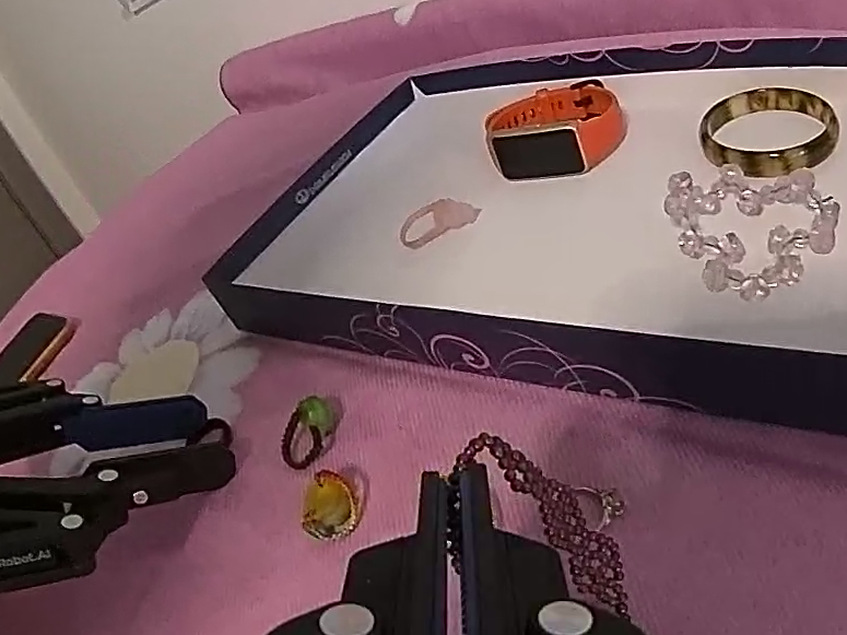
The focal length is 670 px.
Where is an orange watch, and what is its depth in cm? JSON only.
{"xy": [561, 129], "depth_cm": 27.5}
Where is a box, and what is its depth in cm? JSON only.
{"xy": [566, 286], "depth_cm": 23.8}
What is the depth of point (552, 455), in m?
0.189
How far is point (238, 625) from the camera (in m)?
0.185
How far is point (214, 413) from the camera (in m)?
0.268
